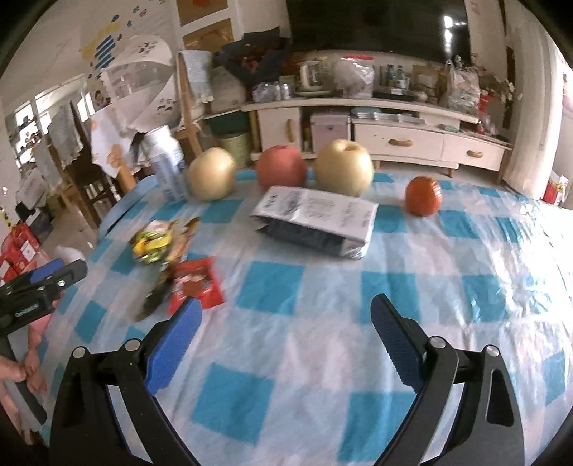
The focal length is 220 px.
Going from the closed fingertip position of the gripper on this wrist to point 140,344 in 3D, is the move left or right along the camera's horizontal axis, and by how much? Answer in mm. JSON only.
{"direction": "left", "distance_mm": 58}

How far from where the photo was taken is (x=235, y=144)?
1.33m

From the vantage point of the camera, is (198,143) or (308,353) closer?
(308,353)

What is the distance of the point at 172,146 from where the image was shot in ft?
0.96

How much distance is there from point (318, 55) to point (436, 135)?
861 mm

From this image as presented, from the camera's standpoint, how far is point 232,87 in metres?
1.15

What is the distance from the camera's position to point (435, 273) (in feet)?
0.60

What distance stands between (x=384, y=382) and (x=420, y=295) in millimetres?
86

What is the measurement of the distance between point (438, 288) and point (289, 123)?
1196 millimetres

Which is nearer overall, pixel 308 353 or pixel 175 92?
pixel 308 353

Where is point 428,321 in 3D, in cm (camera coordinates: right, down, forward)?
(11.8, 7.1, 14.9)

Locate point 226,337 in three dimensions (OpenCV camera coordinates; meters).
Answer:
(-0.052, 0.085, 0.169)

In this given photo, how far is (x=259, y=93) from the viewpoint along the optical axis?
102.9 cm

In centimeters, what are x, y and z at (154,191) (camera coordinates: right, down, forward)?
(-29.4, -10.0, 41.2)

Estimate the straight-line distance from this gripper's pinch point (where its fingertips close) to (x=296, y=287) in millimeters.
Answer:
71

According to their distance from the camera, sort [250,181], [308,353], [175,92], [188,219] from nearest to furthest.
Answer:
[308,353]
[188,219]
[250,181]
[175,92]

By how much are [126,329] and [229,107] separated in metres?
1.44

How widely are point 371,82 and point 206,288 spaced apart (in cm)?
123.2

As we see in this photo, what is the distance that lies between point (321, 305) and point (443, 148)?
4.404 ft

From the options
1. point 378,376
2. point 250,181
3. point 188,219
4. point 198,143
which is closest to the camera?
point 378,376

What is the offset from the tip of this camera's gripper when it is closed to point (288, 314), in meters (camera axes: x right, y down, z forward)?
(-0.001, 0.029, 0.050)

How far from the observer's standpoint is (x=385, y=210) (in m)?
0.26

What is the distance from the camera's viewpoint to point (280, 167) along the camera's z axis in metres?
0.28

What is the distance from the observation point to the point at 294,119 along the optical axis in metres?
1.12

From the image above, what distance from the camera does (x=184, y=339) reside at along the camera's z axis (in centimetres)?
8.6

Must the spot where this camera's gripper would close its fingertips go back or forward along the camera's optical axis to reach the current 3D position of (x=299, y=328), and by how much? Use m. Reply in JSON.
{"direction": "forward", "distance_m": 0.040}

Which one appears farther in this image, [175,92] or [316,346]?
[175,92]
